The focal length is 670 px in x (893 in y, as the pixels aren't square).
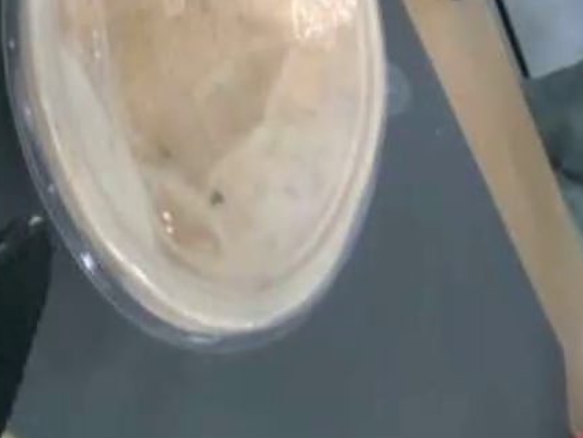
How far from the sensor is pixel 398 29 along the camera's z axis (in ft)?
1.75

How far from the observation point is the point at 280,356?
31.5cm

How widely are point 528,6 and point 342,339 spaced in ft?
9.73

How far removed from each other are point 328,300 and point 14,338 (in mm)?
264

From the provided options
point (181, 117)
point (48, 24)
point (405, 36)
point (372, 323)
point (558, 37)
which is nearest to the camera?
point (48, 24)

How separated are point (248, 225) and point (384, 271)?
21.0 cm

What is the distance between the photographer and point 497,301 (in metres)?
0.62

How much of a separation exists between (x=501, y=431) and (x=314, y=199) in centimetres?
37.2

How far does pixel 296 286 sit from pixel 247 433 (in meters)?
0.08

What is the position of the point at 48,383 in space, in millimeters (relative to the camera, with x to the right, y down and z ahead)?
(-75, 38, 207)

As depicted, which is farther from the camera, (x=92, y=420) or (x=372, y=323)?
(x=372, y=323)

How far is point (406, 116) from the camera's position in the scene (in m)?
0.51

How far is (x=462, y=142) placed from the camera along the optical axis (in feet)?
2.06

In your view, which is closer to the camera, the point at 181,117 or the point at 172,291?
the point at 172,291

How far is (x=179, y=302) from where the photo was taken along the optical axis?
0.17m

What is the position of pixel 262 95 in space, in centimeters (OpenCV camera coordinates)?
(-1.3, -4.0, 28.5)

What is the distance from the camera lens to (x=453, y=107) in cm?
62.6

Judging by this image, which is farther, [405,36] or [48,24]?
[405,36]

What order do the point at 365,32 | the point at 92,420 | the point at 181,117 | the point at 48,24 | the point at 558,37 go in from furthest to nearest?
the point at 558,37 → the point at 365,32 → the point at 181,117 → the point at 92,420 → the point at 48,24

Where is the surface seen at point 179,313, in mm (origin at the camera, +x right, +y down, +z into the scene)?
(-29, 18, 173)

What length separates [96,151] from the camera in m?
0.16

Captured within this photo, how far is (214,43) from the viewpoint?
275mm

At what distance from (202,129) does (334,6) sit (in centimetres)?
8.6
